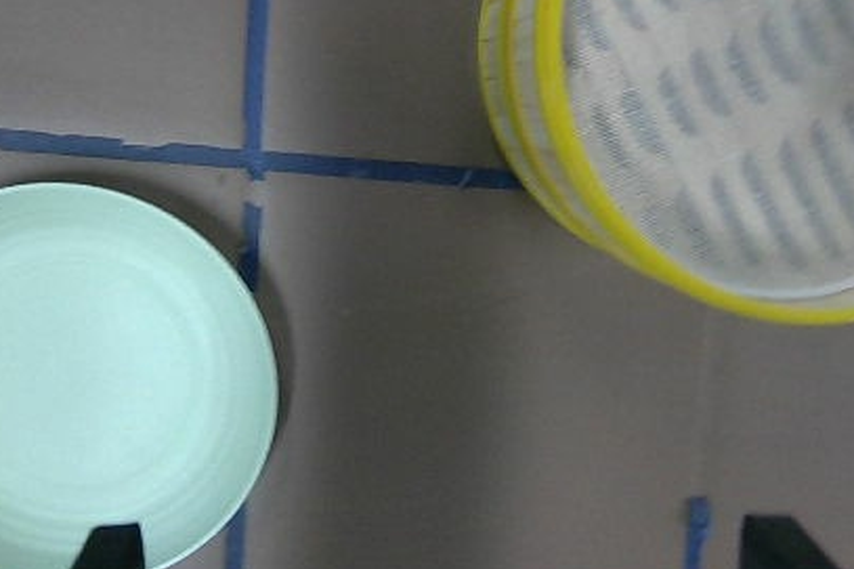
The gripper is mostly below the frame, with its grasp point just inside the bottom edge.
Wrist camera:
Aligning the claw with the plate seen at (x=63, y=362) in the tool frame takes 16.3 cm left and 6.1 cm down.
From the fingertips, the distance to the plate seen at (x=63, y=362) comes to 36.4 cm.
